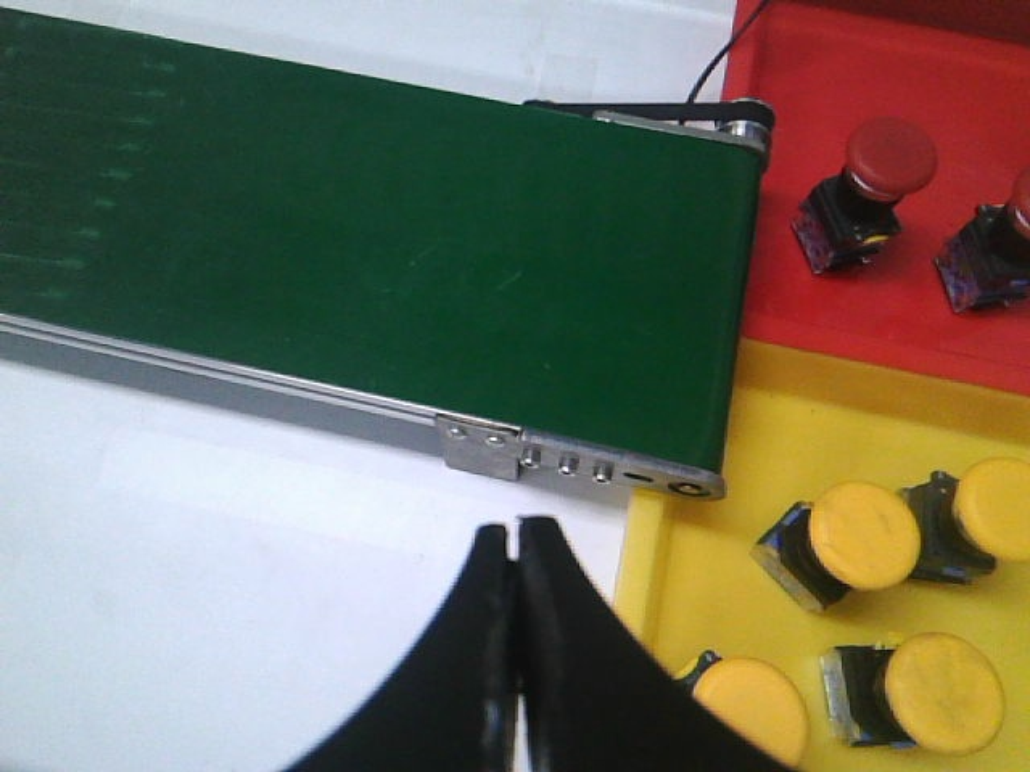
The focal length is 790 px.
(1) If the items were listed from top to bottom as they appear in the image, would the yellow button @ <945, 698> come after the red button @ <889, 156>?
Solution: yes
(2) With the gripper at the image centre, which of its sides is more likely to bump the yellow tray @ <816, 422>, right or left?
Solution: right
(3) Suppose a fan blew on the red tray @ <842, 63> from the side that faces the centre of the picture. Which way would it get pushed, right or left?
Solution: right
